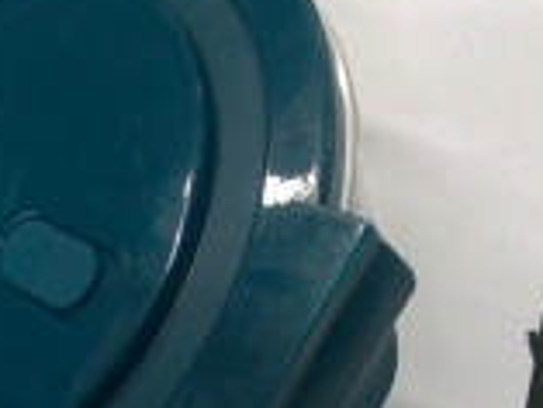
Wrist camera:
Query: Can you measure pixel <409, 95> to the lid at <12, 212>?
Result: Approx. 10.4 cm.
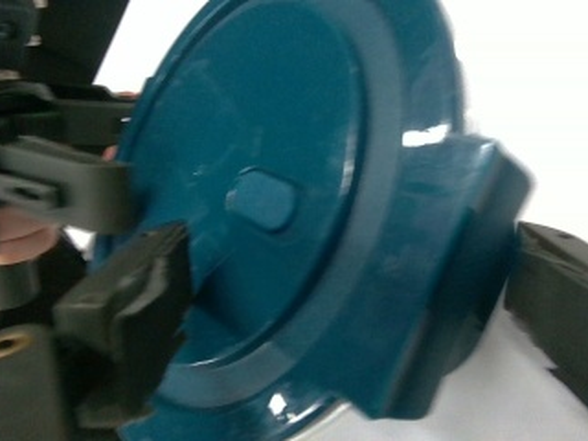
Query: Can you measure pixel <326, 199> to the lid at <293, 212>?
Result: Approx. 1.0 cm.
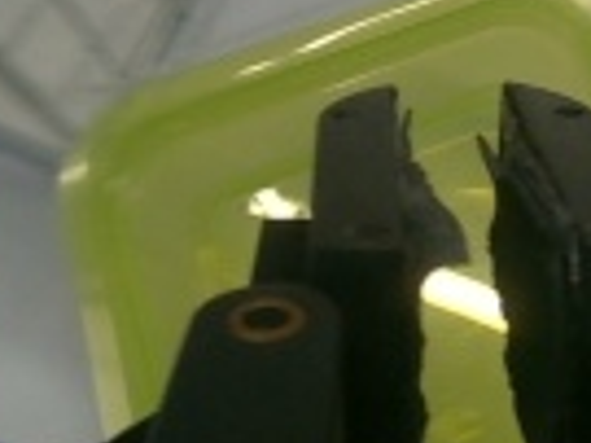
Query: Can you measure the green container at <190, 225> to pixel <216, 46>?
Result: Approx. 4.7 cm.
